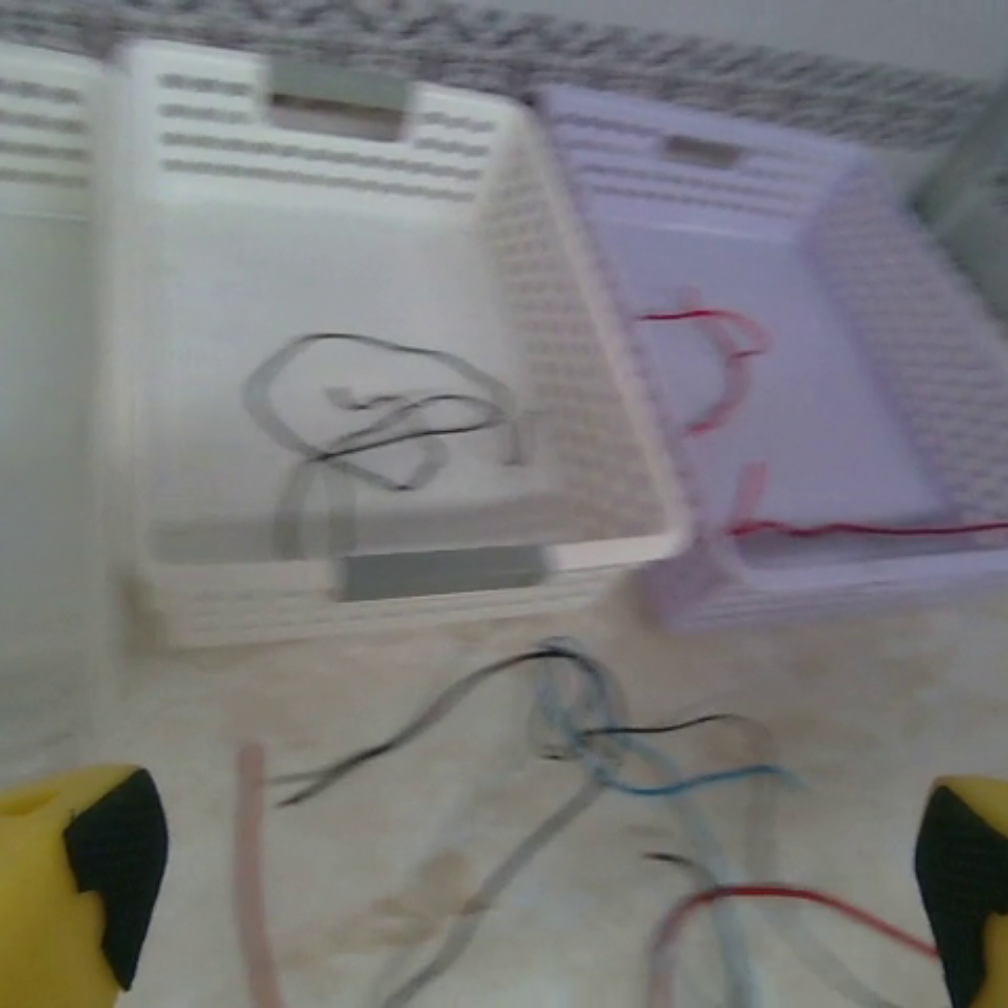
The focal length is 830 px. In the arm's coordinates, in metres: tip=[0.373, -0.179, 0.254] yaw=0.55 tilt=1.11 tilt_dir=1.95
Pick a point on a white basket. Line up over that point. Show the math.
White basket: at (267, 229)
Going straight down, the gripper lands at: (306, 1000)
Offset right in the picture: about -0.085 m
Offset up in the picture: about 0.366 m
Picture right, in the arm's axes = (cos(yaw), sin(yaw)) = (cos(0.55), sin(0.55)) = (0.853, 0.523)
Picture up, in the arm's axes = (-sin(yaw), cos(yaw)) = (-0.523, 0.853)
Move = offset right * picture right + offset up * picture up = -0.085 * (0.853, 0.523) + 0.366 * (-0.523, 0.853) = (-0.264, 0.268) m
Goal = tip + move = (0.373, -0.179) + (-0.264, 0.268) = (0.109, 0.089) m
Distance to move = sqrt((-0.264)^2 + 0.268^2) = 0.376 m
Lined up before the move (within 0.02 m)? 0.376 >= 0.02, so no
